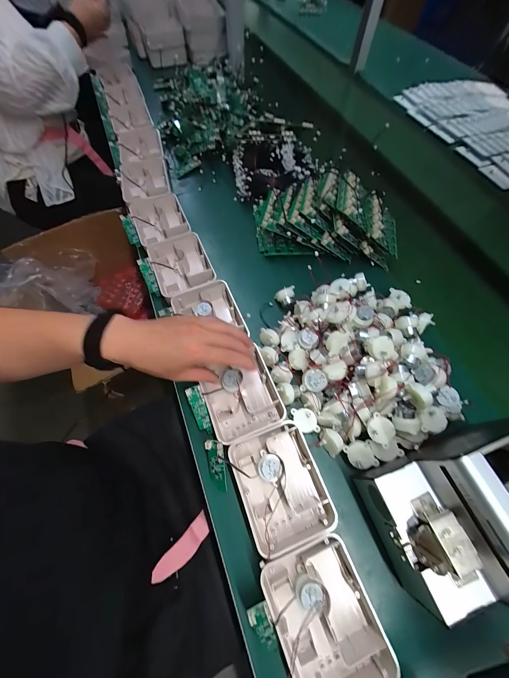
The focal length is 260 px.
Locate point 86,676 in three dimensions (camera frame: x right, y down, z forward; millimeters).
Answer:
(-145, 293, 227)

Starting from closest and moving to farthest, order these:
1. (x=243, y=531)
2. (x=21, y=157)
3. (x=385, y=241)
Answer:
(x=243, y=531) < (x=385, y=241) < (x=21, y=157)

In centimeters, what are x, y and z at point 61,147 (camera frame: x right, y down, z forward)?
(-56.1, -55.5, 75.8)

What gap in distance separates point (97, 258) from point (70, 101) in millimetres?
432

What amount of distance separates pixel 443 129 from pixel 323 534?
0.999 meters

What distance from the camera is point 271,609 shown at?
0.882 feet

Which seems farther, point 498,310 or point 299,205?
point 498,310

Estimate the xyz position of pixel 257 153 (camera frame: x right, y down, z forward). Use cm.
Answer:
(0.7, -42.2, 59.4)

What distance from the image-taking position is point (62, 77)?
0.624 meters

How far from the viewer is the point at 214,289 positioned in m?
0.443

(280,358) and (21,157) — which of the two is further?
(21,157)

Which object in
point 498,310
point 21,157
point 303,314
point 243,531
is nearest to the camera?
point 243,531

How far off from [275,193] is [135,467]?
0.570 meters

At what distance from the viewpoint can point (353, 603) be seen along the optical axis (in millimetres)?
330

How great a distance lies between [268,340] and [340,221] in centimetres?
25.5

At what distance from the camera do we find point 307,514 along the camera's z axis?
13.11 inches

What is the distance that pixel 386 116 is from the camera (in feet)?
2.540

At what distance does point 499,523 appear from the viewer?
0.218m

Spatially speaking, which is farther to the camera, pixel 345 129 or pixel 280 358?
pixel 345 129

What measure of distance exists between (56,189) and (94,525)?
0.910 m

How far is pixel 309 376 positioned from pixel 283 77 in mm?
874

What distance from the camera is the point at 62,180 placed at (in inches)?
31.22

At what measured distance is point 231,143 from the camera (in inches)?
22.66
